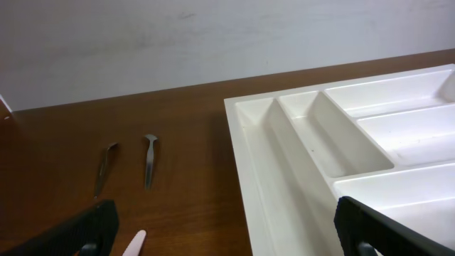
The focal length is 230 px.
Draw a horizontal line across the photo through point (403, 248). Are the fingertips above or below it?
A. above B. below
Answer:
A
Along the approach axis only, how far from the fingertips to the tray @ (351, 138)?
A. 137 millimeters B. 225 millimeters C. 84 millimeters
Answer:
B
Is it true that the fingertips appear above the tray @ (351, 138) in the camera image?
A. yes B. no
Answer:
B
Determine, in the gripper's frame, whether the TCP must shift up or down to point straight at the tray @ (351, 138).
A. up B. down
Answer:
B
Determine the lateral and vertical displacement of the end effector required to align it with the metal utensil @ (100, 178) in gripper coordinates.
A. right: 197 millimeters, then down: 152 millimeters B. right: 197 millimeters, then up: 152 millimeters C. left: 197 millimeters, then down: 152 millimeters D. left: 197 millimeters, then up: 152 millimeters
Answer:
C
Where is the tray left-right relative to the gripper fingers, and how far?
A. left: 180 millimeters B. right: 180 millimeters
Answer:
B
